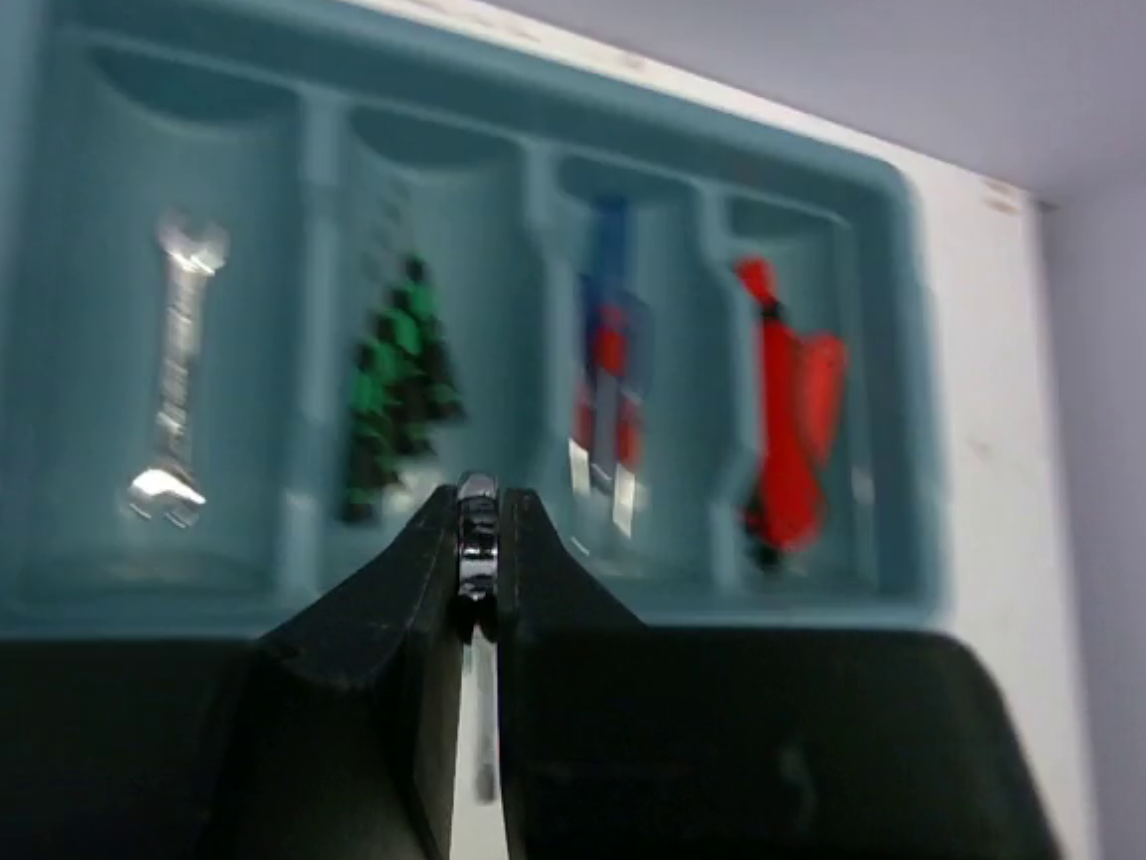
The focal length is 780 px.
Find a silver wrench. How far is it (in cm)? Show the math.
Position in the image: (166, 488)
Opposite edges: (165, 514), (196, 235)
Span in pixels = √((196 − 165)² + (514 − 235)²) = 281 px
Actual span ≈ 14.1 cm
Depth = focal length × actual span ÷ span in pixels = 780 × 14.1 ÷ 281 = 39.1 cm
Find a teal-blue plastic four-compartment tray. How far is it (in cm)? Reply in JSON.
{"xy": [347, 138], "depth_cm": 39.8}
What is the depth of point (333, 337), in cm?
37.5
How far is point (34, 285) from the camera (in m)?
0.293
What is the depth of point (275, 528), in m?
0.381
